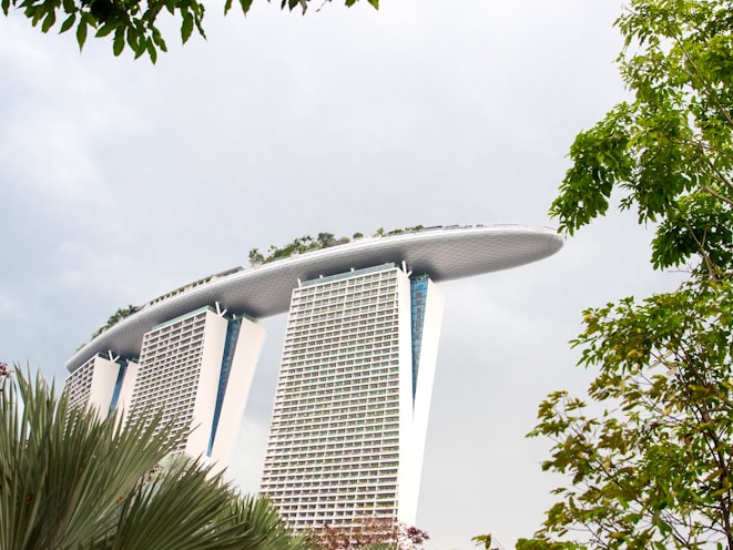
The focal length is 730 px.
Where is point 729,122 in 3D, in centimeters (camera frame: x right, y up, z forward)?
(248, 104, 513)

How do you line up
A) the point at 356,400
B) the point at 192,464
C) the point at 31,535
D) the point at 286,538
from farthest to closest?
1. the point at 356,400
2. the point at 286,538
3. the point at 192,464
4. the point at 31,535

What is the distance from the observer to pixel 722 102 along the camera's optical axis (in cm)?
527

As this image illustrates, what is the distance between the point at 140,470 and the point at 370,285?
50.3 m

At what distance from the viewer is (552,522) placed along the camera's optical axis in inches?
117

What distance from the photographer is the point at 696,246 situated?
6065mm

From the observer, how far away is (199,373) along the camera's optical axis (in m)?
58.5

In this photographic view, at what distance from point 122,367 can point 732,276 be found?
241 feet

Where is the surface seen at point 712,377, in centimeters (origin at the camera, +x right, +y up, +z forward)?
(188, -56, 408)

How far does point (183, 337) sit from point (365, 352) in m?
17.2

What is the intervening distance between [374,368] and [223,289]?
14.1 metres

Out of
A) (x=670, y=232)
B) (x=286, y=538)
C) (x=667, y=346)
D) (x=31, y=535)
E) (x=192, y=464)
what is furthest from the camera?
(x=670, y=232)

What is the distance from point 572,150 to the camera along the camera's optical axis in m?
5.38

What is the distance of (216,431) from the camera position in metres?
58.6

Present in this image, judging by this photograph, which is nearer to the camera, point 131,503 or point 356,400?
point 131,503

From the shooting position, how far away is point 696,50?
16.6 feet

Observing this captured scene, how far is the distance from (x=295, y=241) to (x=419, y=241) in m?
11.4

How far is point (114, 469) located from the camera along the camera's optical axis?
228 cm

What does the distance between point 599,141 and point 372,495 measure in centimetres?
4619

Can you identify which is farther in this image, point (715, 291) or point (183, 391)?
point (183, 391)

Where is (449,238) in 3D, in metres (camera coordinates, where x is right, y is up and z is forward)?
(5.36, 2.33, 47.78)

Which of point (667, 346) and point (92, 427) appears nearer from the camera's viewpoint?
point (92, 427)

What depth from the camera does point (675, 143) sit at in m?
4.97
